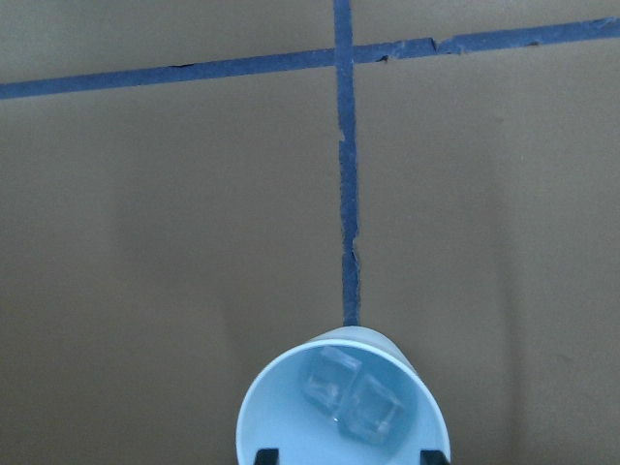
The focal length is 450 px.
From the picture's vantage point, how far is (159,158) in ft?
0.871

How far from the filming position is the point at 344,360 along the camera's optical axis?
236 millimetres

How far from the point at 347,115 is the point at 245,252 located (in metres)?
0.095

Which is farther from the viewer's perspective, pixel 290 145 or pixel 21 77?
pixel 21 77

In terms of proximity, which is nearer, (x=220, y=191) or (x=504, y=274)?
(x=504, y=274)

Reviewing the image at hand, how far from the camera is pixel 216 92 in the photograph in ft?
0.853

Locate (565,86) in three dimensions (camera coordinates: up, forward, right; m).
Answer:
(0.073, 0.227, 0.129)

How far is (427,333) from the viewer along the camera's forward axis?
9.30 inches

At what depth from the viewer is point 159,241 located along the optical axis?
0.265 metres

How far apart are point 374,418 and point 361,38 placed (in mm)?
203

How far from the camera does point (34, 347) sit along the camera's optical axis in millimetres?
278

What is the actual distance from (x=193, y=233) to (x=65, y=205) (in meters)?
0.086

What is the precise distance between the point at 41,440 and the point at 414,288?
246 mm

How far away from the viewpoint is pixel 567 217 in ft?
0.740

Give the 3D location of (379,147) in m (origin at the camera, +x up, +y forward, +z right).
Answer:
(0.045, 0.243, 0.037)

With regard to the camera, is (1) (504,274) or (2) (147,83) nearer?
(1) (504,274)

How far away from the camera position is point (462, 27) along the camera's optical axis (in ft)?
0.775

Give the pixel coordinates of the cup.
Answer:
(291,406)
